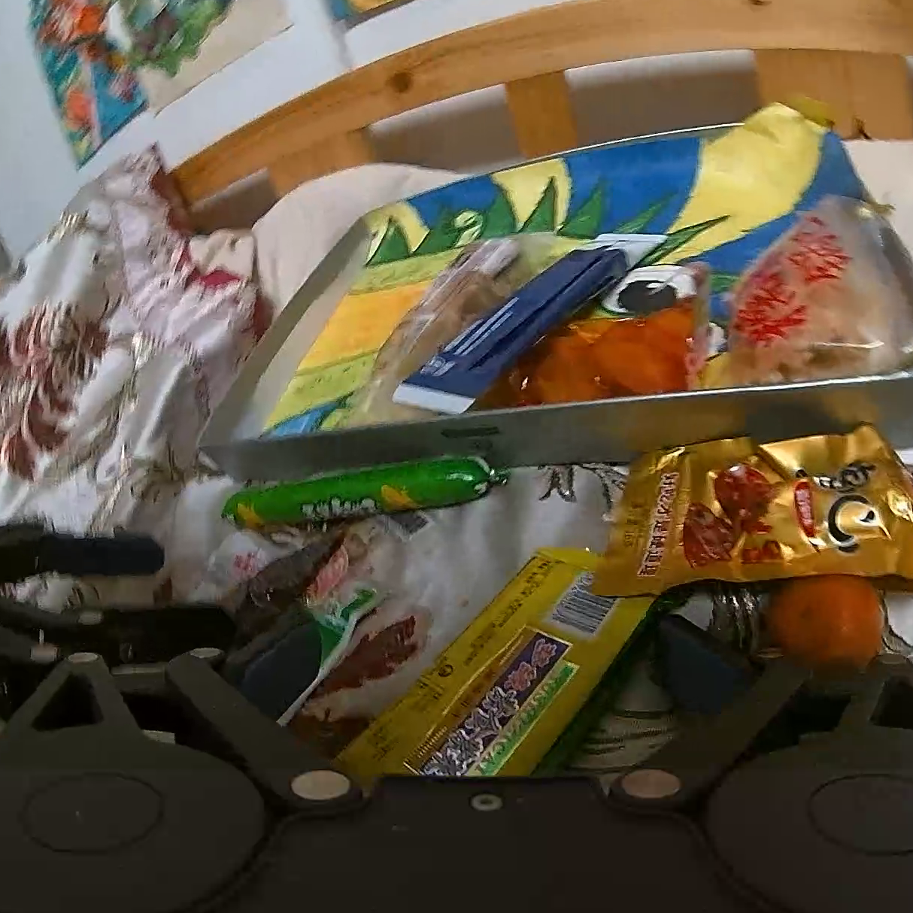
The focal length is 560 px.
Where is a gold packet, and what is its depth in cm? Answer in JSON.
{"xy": [773, 522], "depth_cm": 13.8}
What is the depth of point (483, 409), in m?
0.209
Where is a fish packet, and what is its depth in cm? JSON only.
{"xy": [315, 579], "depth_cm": 20.8}
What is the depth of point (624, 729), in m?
0.132
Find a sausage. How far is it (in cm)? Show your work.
Position in the image: (360, 491)
Edges: (361, 470), (367, 515)
Size in the image = √((367 − 361)² + (515 − 470)²) = 45 px
Actual size ≈ 1.9 cm
Depth = focal length × actual size ÷ size in the image = 560 × 1.9 ÷ 45 = 23.6 cm
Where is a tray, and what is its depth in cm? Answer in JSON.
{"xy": [631, 420], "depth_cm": 17.9}
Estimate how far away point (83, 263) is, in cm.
37.5
